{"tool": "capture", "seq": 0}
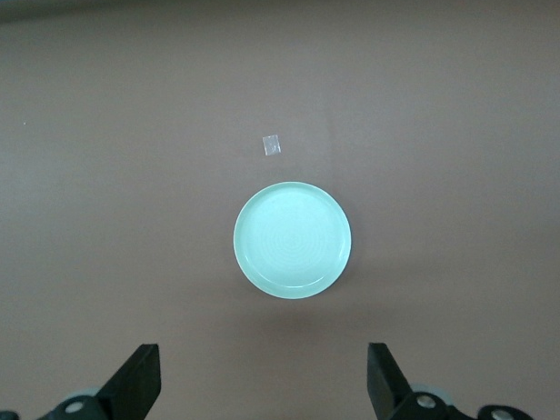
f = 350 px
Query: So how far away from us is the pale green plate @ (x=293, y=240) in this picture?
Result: 22.1 inches.
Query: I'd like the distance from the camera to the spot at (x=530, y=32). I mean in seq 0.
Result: 20.1 inches.
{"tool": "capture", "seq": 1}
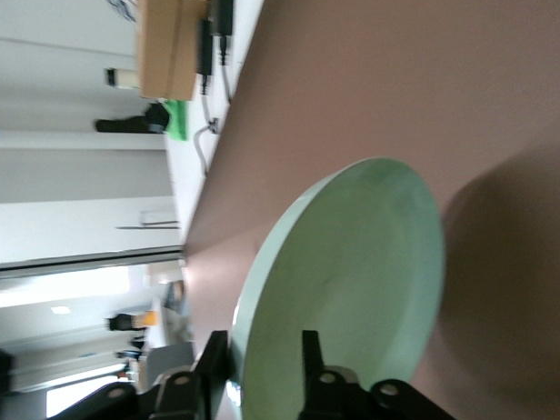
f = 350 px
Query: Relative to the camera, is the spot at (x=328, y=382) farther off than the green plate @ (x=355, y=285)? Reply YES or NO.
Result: NO.
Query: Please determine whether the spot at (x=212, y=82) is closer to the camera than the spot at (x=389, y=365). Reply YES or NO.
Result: NO.
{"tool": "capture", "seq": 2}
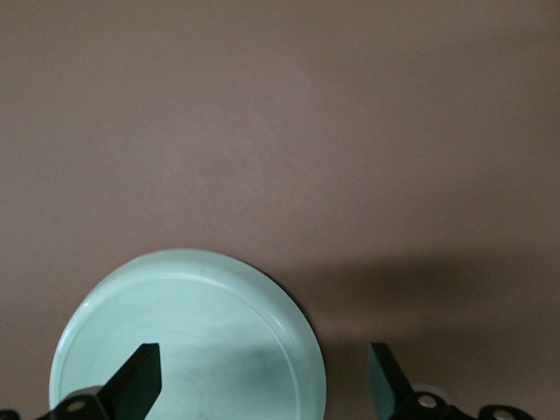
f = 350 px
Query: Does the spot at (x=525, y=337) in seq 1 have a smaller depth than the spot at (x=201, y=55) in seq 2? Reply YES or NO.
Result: YES.
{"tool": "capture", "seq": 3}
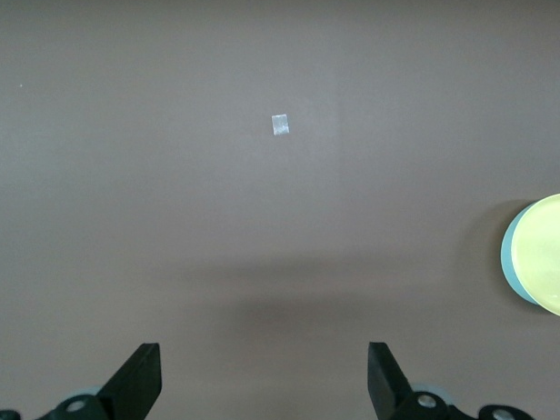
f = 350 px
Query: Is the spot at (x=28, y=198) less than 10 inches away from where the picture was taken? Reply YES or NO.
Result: NO.
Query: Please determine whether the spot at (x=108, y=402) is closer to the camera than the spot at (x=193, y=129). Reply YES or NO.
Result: YES.
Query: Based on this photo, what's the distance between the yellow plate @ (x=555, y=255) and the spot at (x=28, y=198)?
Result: 33.6 inches.
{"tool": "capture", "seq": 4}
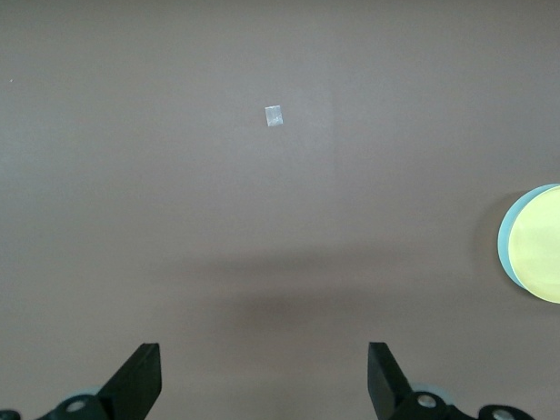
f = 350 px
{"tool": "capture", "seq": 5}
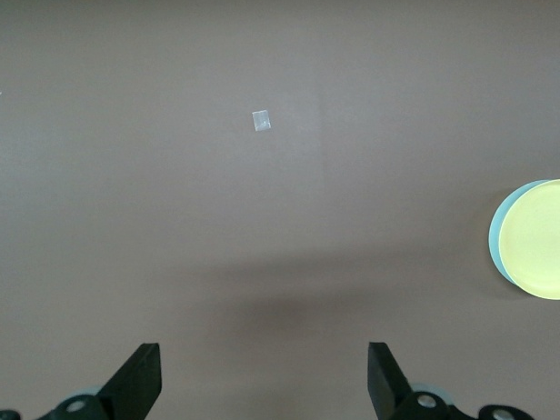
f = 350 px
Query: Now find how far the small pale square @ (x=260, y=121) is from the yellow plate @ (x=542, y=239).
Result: 18.9 inches.
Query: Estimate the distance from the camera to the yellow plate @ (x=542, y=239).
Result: 21.3 inches.
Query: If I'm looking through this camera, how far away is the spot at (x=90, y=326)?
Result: 23.8 inches.
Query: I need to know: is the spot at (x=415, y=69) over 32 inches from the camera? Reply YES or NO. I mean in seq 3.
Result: NO.
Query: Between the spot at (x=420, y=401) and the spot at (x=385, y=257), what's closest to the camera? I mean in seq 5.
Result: The spot at (x=420, y=401).
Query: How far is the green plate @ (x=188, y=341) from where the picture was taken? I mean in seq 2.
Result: 8.6 inches.
